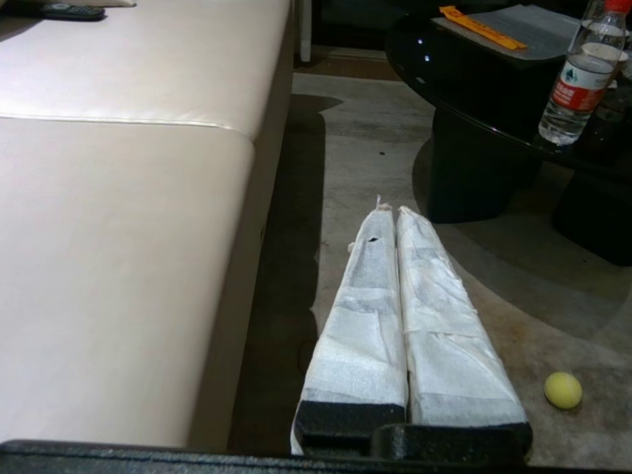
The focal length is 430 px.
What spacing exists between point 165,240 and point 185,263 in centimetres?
4.0

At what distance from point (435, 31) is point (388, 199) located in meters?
0.45

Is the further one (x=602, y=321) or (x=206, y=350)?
(x=602, y=321)

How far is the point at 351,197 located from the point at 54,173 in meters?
0.81

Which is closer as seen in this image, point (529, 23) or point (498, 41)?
point (498, 41)

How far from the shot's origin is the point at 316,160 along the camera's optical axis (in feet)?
4.48

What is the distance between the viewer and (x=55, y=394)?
33.8 cm

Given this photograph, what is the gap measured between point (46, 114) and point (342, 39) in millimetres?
1688

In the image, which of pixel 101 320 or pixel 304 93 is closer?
pixel 101 320

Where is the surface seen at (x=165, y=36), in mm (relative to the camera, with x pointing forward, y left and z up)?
(895, 303, 407)

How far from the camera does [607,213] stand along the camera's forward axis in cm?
101.4

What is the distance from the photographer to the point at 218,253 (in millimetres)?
465

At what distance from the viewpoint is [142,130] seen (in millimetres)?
645

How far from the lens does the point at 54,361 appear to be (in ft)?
1.17

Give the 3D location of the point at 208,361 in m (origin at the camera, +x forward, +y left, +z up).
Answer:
(0.394, 0.097, -0.113)

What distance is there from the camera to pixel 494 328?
2.987 ft

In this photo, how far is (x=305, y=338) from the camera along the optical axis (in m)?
0.89

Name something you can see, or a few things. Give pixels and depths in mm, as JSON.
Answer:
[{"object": "ball", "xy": [563, 390], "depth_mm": 752}]
